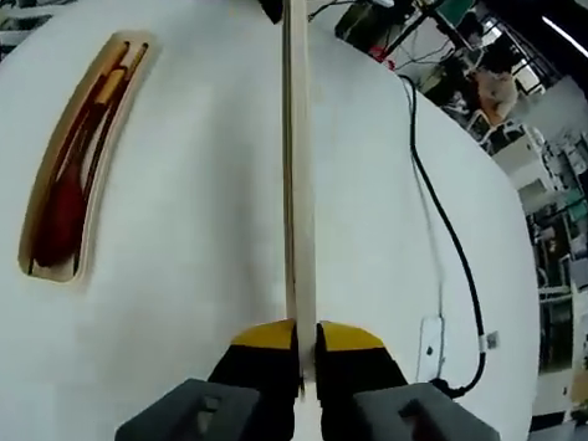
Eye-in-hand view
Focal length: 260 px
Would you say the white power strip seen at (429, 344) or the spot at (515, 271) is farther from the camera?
the spot at (515, 271)
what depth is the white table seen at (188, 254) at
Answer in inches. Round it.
6 inches
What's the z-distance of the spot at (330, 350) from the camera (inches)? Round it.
3 inches
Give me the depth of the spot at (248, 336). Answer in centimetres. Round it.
9 centimetres
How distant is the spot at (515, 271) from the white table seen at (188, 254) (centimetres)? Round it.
60 centimetres
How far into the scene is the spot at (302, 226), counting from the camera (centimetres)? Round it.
9 centimetres
